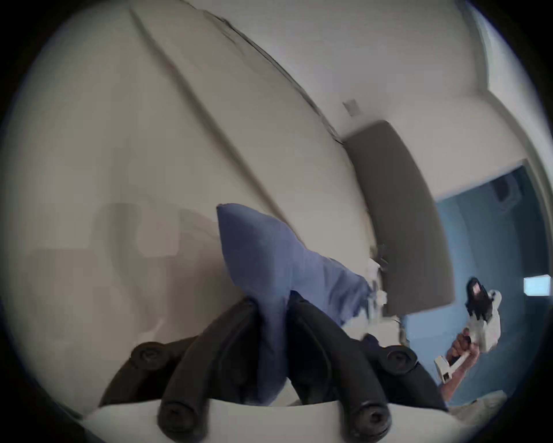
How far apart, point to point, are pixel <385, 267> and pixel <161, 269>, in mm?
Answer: Roughly 1060 mm.
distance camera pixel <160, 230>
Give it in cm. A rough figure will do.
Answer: Roughly 13 cm.
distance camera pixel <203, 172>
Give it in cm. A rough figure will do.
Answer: Roughly 18 cm.
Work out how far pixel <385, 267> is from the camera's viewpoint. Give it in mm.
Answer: Roughly 824 mm.
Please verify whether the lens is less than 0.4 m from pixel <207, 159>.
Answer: Yes.
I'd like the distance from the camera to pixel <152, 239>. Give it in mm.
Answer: Roughly 119 mm.
